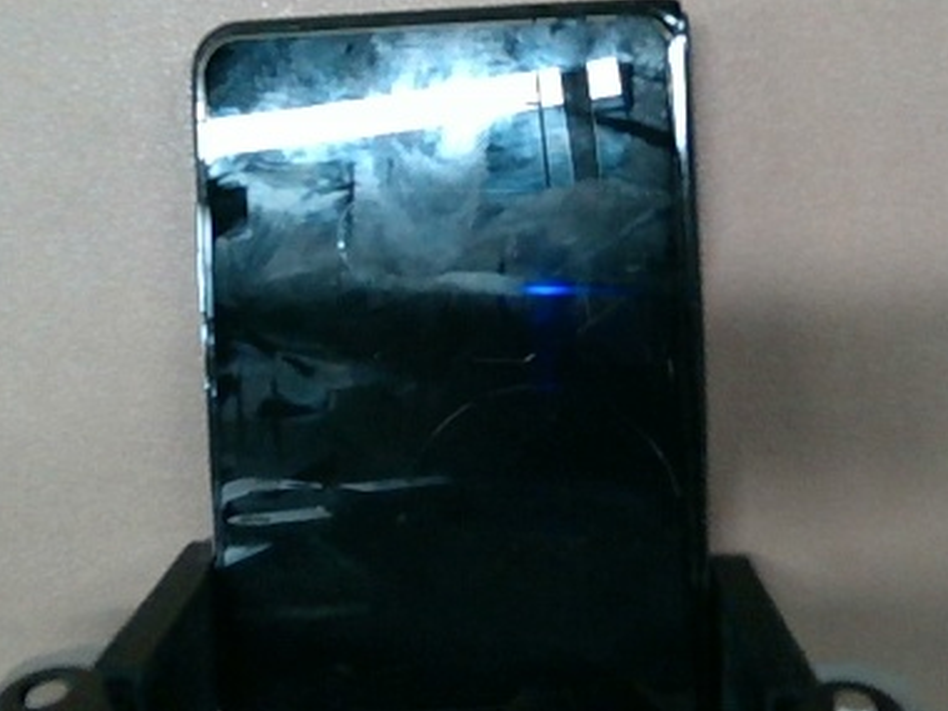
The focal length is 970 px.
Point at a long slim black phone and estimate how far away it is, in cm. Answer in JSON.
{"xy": [450, 245], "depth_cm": 13.8}
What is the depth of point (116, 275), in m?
0.148
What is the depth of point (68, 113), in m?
0.148
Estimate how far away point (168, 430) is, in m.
0.148
